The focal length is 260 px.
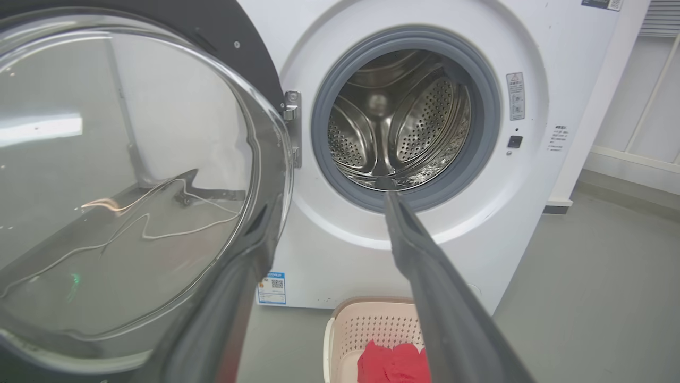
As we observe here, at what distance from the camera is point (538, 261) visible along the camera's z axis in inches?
35.70

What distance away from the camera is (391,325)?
1.920 ft

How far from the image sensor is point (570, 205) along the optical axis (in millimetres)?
1184

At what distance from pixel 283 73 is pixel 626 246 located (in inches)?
56.48

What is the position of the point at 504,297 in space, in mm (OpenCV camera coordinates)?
(498, 341, 766)

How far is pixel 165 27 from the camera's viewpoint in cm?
23.8

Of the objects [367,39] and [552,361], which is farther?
[552,361]

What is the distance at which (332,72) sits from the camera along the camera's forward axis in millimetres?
444

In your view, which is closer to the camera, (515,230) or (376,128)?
(515,230)

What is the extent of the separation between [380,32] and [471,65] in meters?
0.160

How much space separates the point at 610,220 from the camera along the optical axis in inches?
45.01

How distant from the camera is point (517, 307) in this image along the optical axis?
0.738 m

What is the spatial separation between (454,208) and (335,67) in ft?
1.211

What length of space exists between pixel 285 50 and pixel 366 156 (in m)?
0.534

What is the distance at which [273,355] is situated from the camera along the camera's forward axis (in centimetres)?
59.3

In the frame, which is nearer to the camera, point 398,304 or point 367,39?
point 367,39

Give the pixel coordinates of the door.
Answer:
[133, 186]

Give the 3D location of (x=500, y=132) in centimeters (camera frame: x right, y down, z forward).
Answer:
(30.2, -9.4, 48.0)
